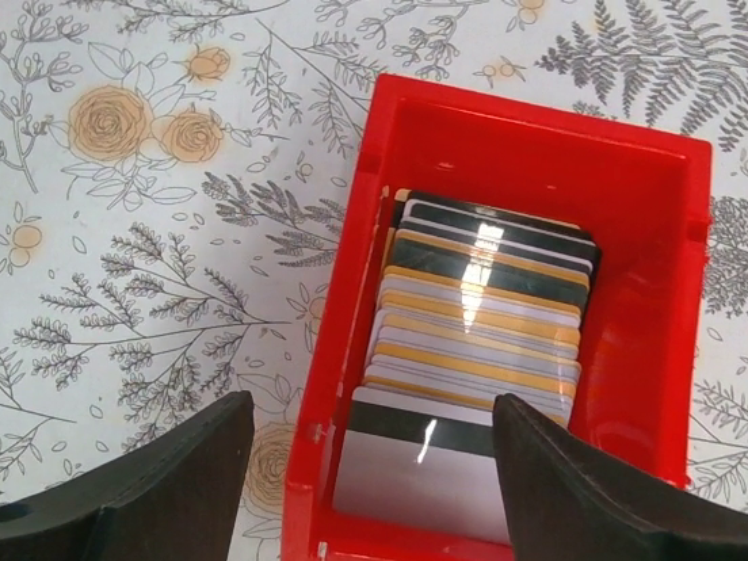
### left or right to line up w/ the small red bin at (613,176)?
Right.

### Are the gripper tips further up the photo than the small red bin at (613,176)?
No.

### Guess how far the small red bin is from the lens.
0.214 m.

